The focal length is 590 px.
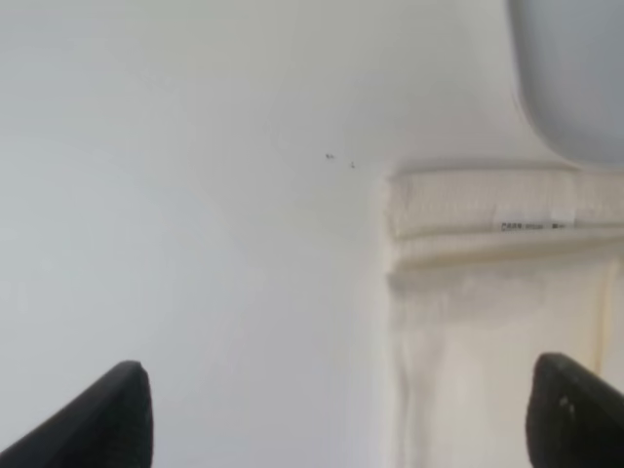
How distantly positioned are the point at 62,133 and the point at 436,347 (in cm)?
16.0

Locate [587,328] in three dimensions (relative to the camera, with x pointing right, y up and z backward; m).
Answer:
(0.105, -0.037, -0.227)

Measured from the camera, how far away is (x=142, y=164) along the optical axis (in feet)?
0.712

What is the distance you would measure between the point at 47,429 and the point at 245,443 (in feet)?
0.549

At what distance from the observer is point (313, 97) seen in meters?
0.211

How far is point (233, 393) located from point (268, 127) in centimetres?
10.5

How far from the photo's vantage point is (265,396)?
9.27 inches

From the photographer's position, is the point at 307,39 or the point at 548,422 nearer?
the point at 548,422

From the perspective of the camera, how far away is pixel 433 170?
21.5 centimetres

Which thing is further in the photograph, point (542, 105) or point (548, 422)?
point (542, 105)

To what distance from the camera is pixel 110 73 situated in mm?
210

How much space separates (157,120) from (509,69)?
0.409ft

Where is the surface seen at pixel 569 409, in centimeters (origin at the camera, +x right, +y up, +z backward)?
(4.1, -2.8, -9.4)

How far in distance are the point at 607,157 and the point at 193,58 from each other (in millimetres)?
150

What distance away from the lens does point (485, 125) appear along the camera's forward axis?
0.211 metres

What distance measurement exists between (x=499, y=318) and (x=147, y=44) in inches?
6.41

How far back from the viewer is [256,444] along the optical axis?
0.786ft

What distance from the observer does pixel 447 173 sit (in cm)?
21.5

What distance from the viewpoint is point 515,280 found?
22.3 cm

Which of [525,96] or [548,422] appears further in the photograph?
[525,96]

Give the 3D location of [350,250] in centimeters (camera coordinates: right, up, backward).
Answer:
(1.5, -0.7, -22.2)
